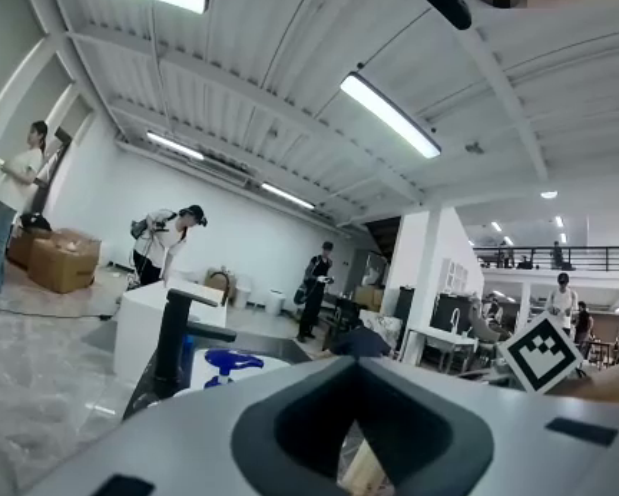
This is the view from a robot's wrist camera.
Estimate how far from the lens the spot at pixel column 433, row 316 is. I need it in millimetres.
about 2644 millimetres

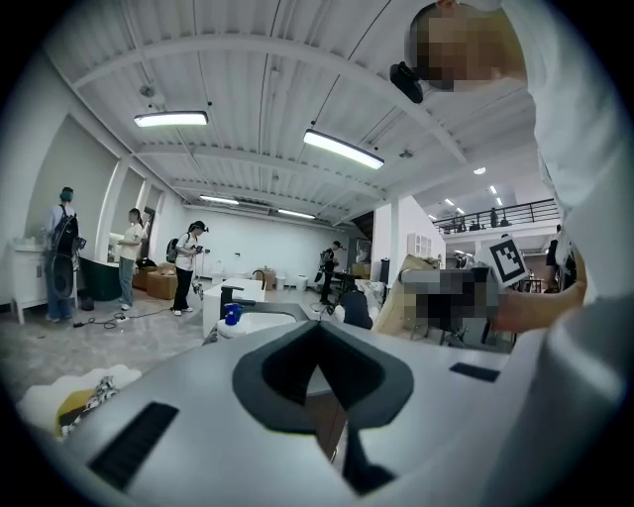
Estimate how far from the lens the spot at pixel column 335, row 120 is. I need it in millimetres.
about 1583 millimetres

